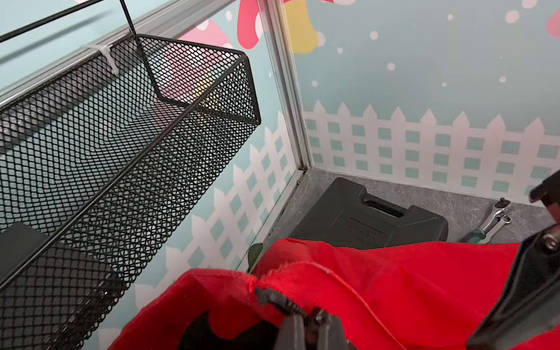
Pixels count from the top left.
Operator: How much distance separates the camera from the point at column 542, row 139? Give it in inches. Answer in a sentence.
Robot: The camera sees the point at column 542, row 139 at a depth of 21.4 inches.
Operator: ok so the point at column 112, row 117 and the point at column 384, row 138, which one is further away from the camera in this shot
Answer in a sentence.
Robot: Of the point at column 112, row 117 and the point at column 384, row 138, the camera is farther from the point at column 384, row 138.
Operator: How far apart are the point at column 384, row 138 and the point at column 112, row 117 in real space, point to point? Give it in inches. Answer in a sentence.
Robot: distance from the point at column 384, row 138 to the point at column 112, row 117 is roughly 20.9 inches
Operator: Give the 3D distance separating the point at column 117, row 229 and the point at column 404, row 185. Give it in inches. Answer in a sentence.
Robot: Measured in 3D, the distance from the point at column 117, row 229 to the point at column 404, row 185 is 23.5 inches.
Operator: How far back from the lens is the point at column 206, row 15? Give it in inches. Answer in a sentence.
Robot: In this image, the depth of the point at column 206, row 15 is roughly 20.3 inches.
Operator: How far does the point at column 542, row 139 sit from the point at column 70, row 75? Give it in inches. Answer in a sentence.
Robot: The point at column 70, row 75 and the point at column 542, row 139 are 27.7 inches apart.
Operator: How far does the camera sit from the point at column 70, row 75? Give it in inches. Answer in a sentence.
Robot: From the viewpoint of this photo, the point at column 70, row 75 is 12.9 inches away.
